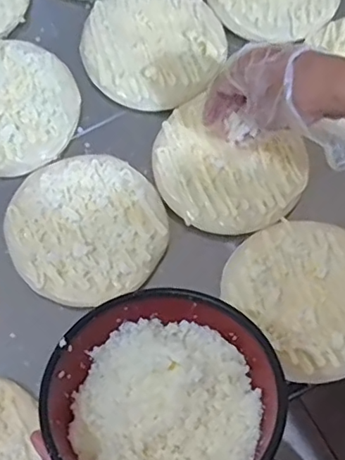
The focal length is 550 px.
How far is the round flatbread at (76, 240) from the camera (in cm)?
51.3
